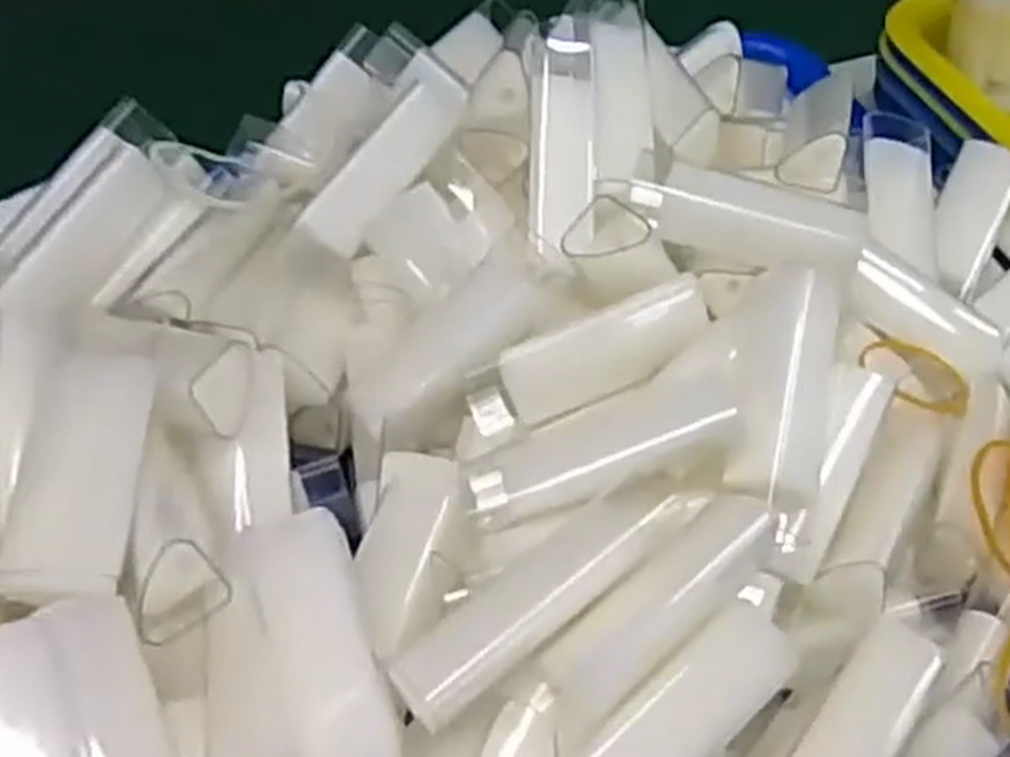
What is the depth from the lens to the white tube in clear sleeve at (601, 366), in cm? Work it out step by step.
Edges: (467, 409), (706, 310)
Real size parallel to the image plane ≈ 6.7 cm
Apparent size = √((706 - 467)² + (409 - 310)²) = 259 px
Focal length ≈ 1110 px
Depth = focal length · real size / apparent size = 1110 · 6.7 / 259 = 28.7 cm
